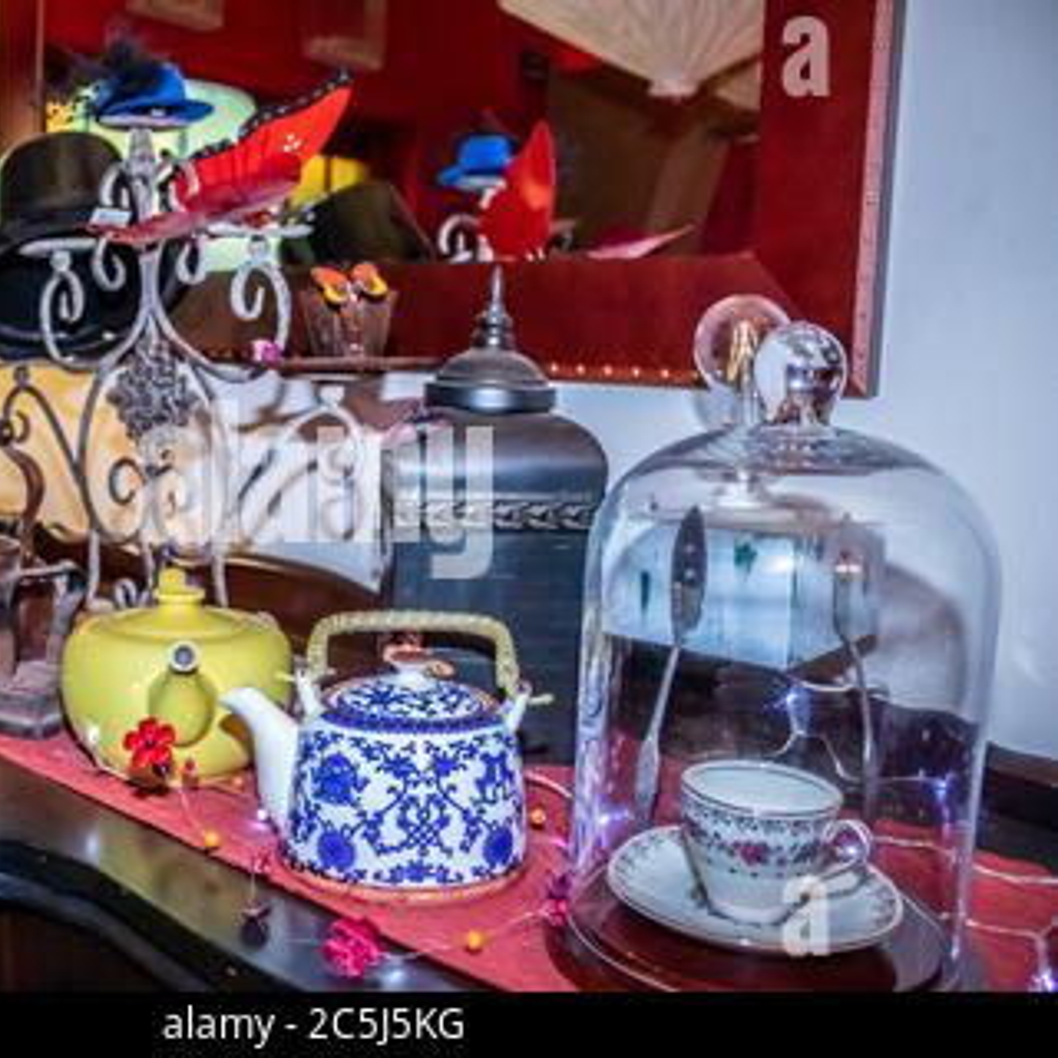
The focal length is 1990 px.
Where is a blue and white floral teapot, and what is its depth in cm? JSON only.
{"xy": [395, 765], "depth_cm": 114.0}
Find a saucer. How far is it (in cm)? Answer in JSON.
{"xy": [689, 910], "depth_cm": 113.1}
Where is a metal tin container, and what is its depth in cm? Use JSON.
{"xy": [497, 514], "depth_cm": 136.5}
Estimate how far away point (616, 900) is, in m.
1.15
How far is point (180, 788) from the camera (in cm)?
129.9
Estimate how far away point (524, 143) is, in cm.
162.9
